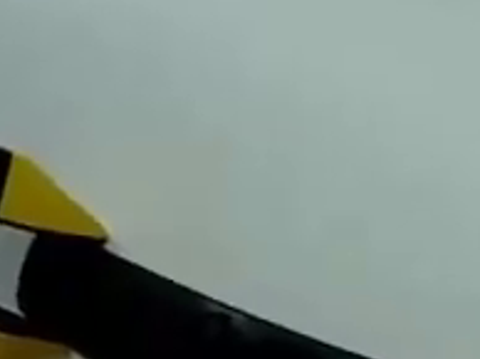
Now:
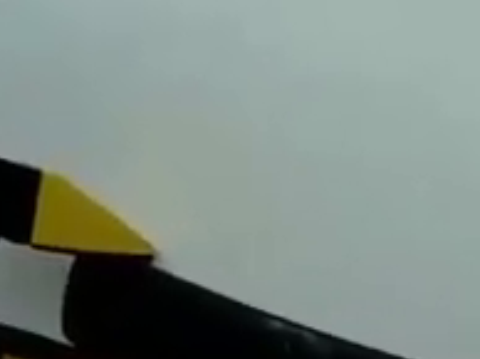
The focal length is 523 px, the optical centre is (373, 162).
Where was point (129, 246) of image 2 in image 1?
[86, 229]
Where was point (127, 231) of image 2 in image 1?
[85, 215]
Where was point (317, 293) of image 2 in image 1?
[252, 277]
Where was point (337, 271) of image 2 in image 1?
[271, 258]
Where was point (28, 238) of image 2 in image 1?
out of view
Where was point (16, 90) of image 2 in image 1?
out of view
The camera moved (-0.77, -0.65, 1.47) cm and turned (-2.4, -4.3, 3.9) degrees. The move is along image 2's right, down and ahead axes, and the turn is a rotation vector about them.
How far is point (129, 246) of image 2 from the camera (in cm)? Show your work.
In image 1: (86, 229)
Lens distortion: too large to triangulate
Depth by eye: about 15.3 cm
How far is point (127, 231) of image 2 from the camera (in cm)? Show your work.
In image 1: (85, 215)
Lens distortion: too large to triangulate
Depth by eye: about 15.2 cm
